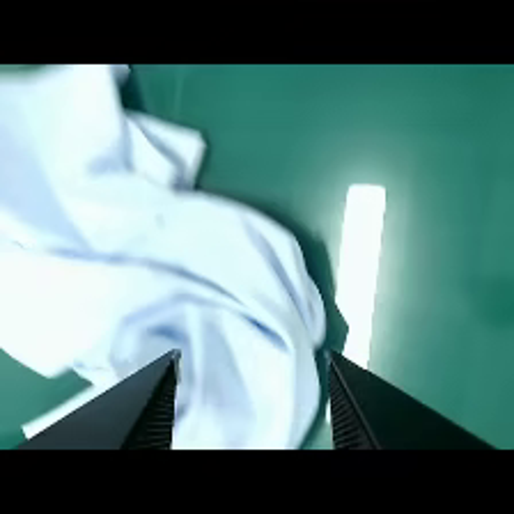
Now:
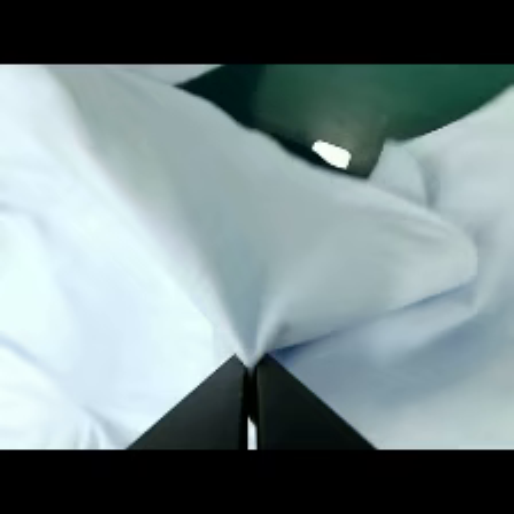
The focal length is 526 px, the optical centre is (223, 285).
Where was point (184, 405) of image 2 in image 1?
on the gripper
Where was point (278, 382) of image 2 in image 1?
on the gripper
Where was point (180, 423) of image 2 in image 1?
on the gripper
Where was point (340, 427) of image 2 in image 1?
on the gripper
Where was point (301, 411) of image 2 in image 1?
on the gripper
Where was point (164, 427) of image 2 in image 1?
on the gripper
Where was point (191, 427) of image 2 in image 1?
on the gripper
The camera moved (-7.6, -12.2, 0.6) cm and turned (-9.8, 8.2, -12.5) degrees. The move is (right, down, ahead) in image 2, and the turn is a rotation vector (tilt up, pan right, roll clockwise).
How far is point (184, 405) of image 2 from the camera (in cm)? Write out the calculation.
Same point in image 1: it moves with the camera, so can't triangulate
Estimated depth: about 12.4 cm
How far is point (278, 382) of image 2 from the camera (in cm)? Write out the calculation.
Same point in image 1: it moves with the camera, so can't triangulate
Estimated depth: about 13.9 cm
